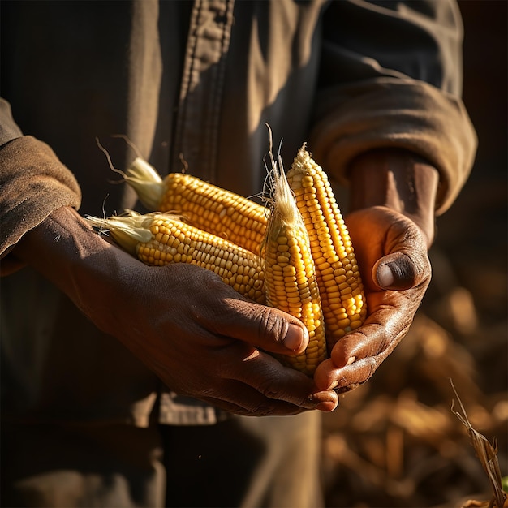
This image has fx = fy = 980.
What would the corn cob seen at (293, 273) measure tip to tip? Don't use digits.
fifteen centimetres
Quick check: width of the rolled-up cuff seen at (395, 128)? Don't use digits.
thirteen centimetres
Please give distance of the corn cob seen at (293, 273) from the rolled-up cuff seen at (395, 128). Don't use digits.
twenty centimetres
